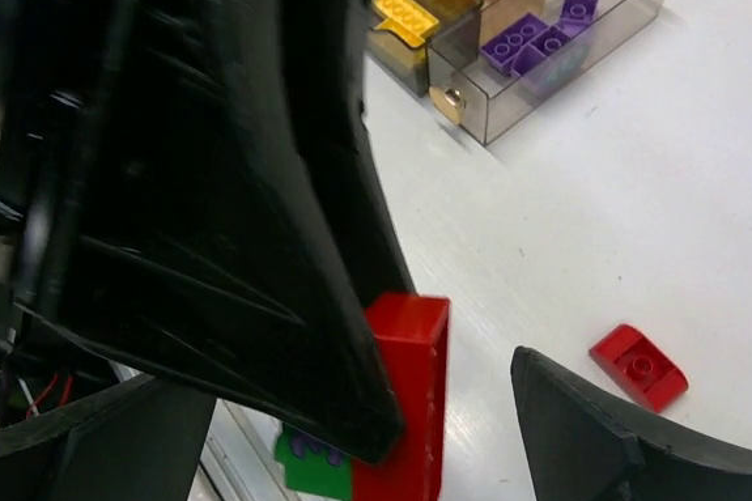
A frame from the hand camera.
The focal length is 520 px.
[request] From this vantage point, how far off is the red lego seen at (625, 355) in meters?
[reply] In this image, the depth of the red lego seen at (625, 355) is roughly 0.358 m.
[request] Can you estimate how wide the red lego seen at (625, 355) actually is in meters?
[reply] The estimated width of the red lego seen at (625, 355) is 0.037 m.
